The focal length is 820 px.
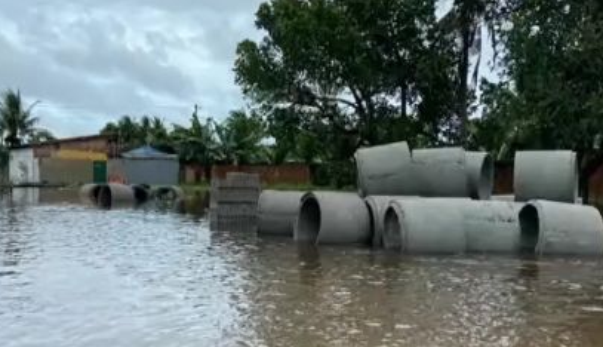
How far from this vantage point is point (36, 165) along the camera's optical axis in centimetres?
5059

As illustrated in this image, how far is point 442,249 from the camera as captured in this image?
13442mm

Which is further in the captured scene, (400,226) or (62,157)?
(62,157)

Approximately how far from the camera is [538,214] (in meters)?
13.7

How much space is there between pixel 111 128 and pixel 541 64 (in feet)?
143

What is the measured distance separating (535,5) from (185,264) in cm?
1538

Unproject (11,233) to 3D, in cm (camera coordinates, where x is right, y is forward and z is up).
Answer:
(-603, 1699, -125)

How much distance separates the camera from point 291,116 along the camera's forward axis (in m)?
32.8

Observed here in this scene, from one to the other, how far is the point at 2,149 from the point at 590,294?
51.5 meters

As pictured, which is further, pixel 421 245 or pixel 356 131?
pixel 356 131

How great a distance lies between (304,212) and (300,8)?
599 inches

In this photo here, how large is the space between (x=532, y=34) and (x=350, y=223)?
11094 millimetres

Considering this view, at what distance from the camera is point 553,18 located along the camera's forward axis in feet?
74.9

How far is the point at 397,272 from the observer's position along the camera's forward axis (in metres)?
11.5

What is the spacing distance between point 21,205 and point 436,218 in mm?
18954

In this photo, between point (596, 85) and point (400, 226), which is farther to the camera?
point (596, 85)

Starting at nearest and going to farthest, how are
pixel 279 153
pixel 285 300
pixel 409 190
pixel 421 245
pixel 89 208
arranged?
pixel 285 300
pixel 421 245
pixel 409 190
pixel 89 208
pixel 279 153

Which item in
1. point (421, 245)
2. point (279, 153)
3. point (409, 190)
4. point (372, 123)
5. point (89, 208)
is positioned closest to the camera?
point (421, 245)

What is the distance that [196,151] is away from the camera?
46.2 metres

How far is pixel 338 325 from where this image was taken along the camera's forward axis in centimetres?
766

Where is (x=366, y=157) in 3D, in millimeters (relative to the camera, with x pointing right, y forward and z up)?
(1278, 16107, 306)

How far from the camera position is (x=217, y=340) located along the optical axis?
277 inches

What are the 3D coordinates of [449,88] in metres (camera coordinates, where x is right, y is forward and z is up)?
(5.77, 31.96, 3.32)
